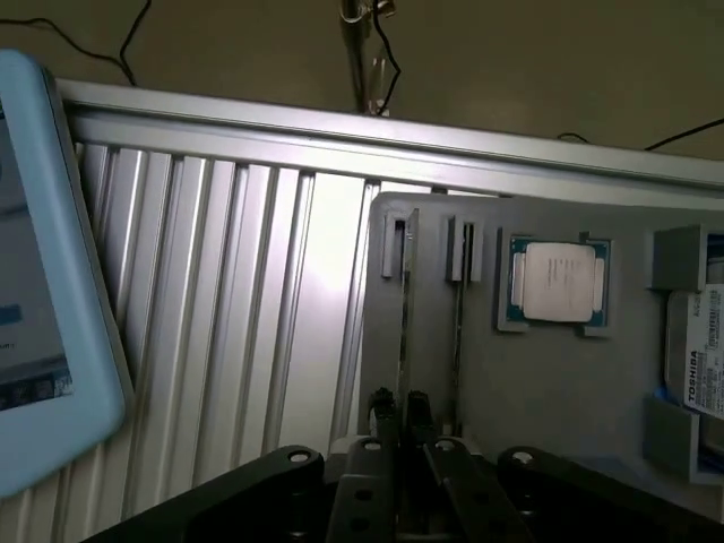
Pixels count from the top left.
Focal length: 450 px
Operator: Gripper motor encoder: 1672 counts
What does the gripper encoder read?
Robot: The gripper encoder reads 1672 counts.
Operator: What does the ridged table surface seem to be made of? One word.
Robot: Metal
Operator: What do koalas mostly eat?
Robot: Eucalyptus leaves
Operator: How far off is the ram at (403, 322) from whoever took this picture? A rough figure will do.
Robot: 25 centimeters.
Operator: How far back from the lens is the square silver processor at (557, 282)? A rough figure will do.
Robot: 24 centimeters.
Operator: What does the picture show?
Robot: A black gripper reaches over a gray holder with computer parts on a ridged metal table, with a light blue framed screen at the left.
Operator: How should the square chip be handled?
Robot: Gently, by its edges
